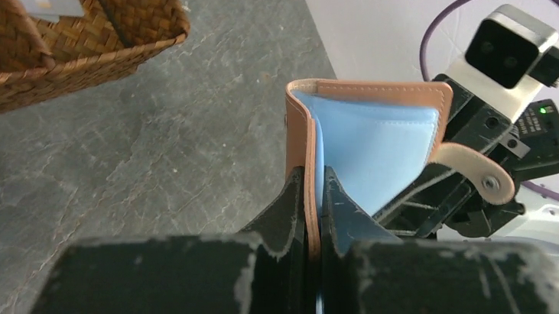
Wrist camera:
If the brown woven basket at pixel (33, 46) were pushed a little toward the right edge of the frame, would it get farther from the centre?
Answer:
no
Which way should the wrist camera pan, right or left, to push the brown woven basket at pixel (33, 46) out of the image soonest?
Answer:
right
